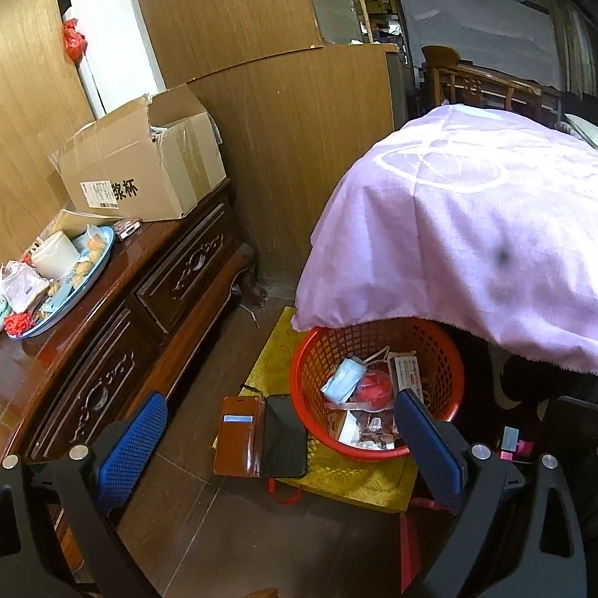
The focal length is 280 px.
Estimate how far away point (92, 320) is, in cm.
36.8
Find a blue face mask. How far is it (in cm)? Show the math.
Location: (340, 387)
Edges: (329, 400), (359, 362)
Size in the image = √((359 − 329)² + (400 − 362)²) = 48 px
Physical size ≈ 6.3 cm
Depth = focal length × physical size / size in the image = 280 × 6.3 / 48 = 36.8 cm
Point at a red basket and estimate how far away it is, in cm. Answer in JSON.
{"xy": [324, 347], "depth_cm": 38.8}
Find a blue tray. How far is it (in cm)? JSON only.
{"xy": [107, 233], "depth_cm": 48.7}
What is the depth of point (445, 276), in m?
0.242
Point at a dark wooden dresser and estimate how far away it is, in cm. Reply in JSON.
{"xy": [54, 389], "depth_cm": 30.9}
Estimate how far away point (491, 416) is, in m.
0.351
